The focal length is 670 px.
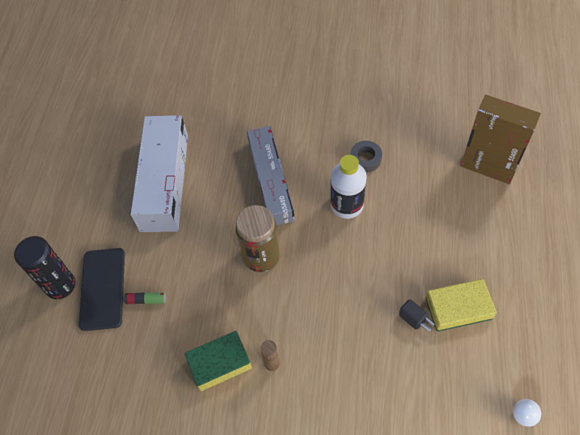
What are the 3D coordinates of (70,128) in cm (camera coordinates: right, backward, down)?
(-42.3, -129.3, -17.1)

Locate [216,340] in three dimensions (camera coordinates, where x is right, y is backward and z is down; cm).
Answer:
(-11.4, -103.5, 19.0)

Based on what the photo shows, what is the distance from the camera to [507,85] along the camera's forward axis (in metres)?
1.296

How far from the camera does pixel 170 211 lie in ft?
3.665

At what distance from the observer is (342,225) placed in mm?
1163

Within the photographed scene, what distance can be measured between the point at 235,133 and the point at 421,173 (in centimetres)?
35.4

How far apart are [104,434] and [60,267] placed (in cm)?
26.6

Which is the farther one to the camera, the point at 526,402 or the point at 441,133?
the point at 441,133

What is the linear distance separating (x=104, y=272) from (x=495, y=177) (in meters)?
0.699

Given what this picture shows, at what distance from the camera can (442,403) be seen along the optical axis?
1006 millimetres

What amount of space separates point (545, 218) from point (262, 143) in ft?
1.673

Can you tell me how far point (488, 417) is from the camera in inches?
39.11

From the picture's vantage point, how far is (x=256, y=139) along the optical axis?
121.1 centimetres

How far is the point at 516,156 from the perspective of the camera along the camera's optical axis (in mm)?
1116

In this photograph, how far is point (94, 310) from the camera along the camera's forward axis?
1096mm

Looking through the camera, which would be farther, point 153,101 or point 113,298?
point 153,101

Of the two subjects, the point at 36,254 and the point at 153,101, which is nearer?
the point at 36,254
